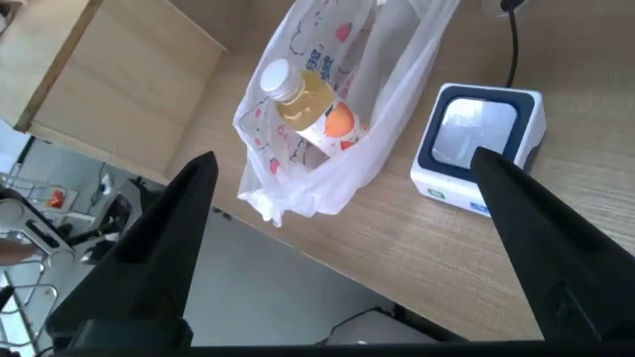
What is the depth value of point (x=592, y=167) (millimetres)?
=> 275mm
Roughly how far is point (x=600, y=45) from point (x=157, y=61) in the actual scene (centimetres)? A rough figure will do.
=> 69cm
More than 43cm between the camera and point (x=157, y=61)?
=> yes
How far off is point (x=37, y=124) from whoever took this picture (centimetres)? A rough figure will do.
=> 55cm
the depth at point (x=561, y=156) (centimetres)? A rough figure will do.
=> 29cm
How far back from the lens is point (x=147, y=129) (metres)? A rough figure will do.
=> 0.68m
